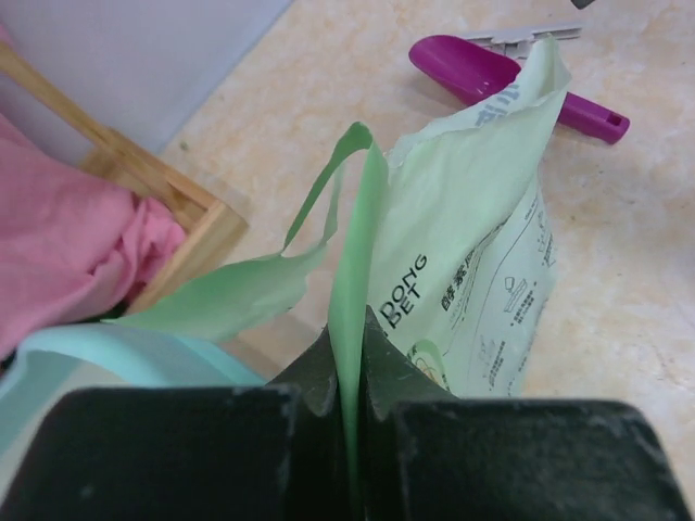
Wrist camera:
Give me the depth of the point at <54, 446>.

~0.032 m.

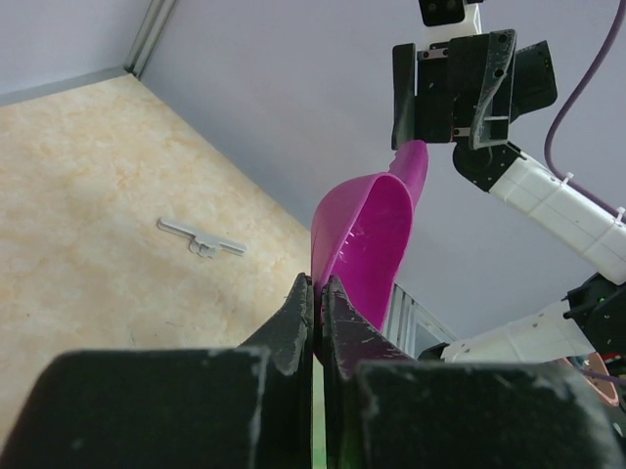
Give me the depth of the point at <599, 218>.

~0.420 m.

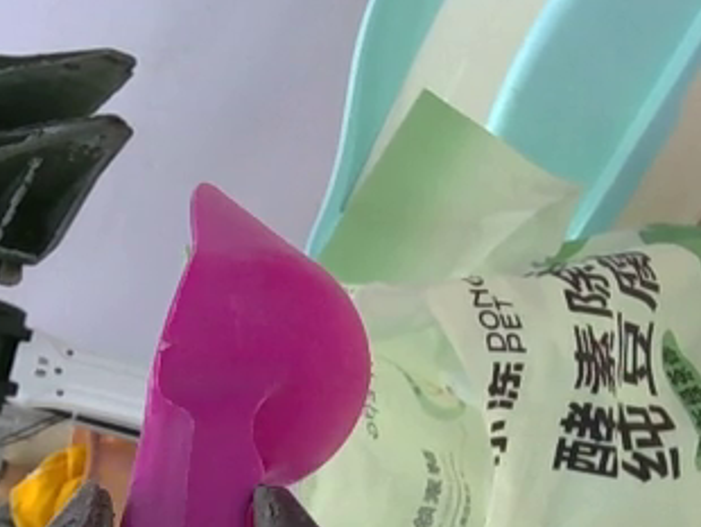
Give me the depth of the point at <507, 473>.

~0.287 m.

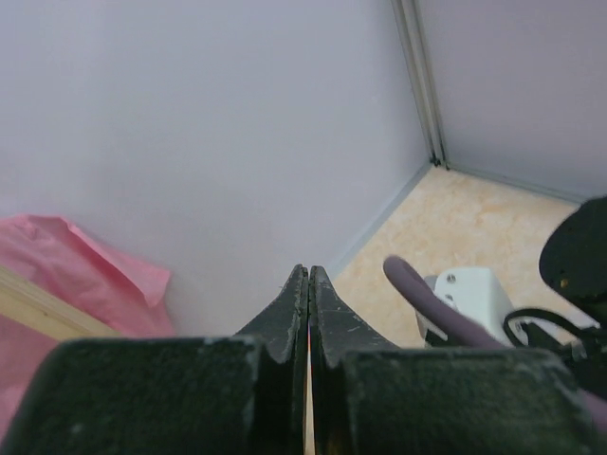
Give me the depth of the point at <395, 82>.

~0.684 m.

